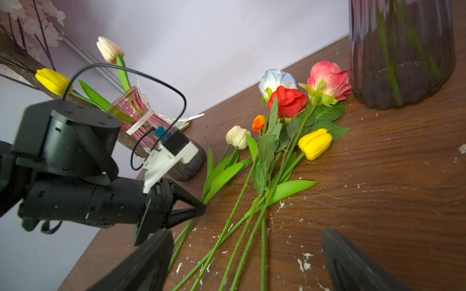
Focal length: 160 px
> How far away does the orange tulip at (259, 121) sit from the point where this was shot? A rough figure will do.
33 cm.
> How much distance separates the camera from the leafy rose stem at (241, 193)? A rough figure will do.
26 cm.
> sideways offset the yellow tulip at (314, 142) vs gripper
A rough figure will do.
10 cm to the right.
> From where this photo was taken, how far away is the yellow tulip at (314, 142)? A rough figure will do.
22 cm.
